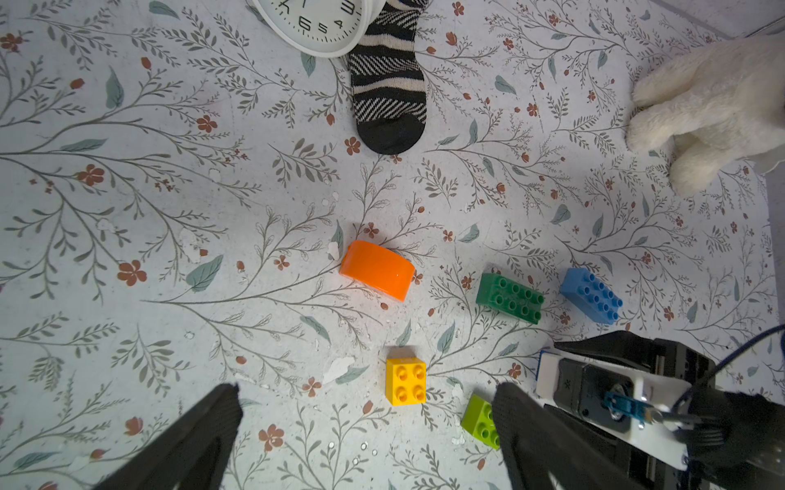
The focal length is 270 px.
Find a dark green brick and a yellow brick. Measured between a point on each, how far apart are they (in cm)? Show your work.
Dark green brick: pixel (505, 295), depth ≈ 27.5 cm
Yellow brick: pixel (404, 390), depth ≈ 23.5 cm
Offset in the image plane ≈ 12.6 cm
Depth offset = 27.5 - 23.5 = 4.0 cm
Distance = √(offset in the image plane² + depth offset²) = √(12.6² + 4.0²) = 13.2 cm
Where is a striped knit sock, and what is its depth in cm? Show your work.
Location: (388, 82)
Edge pixels: (351, 76), (423, 77)
Size in the image = √((423 - 351)² + (77 - 76)²) = 72 px
True size ≈ 7.4 cm
Depth = focal length · true size / size in the image = 270 · 7.4 / 72 = 27.8 cm
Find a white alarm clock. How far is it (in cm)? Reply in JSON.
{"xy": [323, 26], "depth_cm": 23.5}
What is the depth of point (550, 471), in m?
0.070
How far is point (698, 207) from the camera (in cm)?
40.2
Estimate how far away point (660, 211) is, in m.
0.379
